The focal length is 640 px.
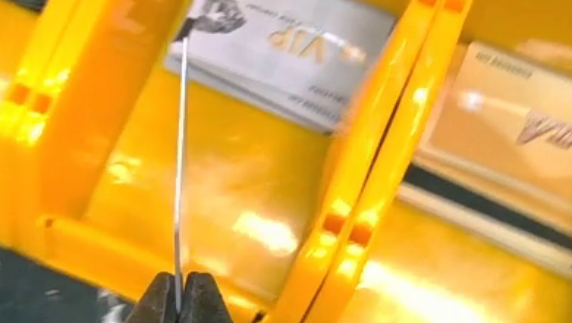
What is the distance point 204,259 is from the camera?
0.283 meters

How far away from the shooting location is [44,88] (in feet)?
0.734

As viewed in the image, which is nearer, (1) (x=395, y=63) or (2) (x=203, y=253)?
(1) (x=395, y=63)

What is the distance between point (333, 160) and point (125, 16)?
0.327 feet

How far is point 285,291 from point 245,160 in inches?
3.44

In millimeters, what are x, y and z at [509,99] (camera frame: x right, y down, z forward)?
(96, -26, 292)

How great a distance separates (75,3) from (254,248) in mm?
128

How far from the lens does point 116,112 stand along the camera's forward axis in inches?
11.03

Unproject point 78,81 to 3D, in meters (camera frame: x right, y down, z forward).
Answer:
(-0.078, -0.030, 0.234)

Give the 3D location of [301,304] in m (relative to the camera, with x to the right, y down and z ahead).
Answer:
(0.005, 0.051, 0.223)

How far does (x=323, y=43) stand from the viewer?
0.301 metres

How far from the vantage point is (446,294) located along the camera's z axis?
28.5 cm

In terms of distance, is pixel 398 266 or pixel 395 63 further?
pixel 398 266

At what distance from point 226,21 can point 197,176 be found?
74 mm

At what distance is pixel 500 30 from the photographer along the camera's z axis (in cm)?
28.0

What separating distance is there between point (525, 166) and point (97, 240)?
7.27 inches

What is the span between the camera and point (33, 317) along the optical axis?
0.281 metres

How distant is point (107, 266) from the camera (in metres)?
0.248

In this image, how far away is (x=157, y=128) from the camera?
296 mm

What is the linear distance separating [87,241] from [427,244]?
14.8cm

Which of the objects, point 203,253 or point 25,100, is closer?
point 25,100
